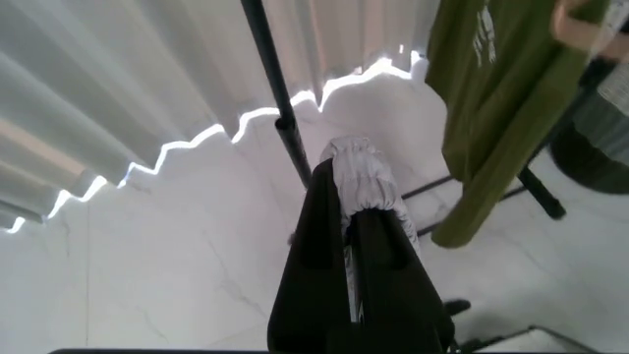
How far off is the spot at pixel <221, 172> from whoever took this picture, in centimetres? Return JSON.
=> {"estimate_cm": 137.1}
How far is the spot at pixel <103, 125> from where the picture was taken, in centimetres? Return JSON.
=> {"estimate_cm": 116.4}
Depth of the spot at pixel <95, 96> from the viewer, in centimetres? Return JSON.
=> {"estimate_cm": 109.9}
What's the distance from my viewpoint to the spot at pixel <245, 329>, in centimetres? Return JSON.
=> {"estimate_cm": 106.7}
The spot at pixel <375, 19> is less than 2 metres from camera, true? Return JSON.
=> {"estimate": true}
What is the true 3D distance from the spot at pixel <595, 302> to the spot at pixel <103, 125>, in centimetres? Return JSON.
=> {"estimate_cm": 172.6}
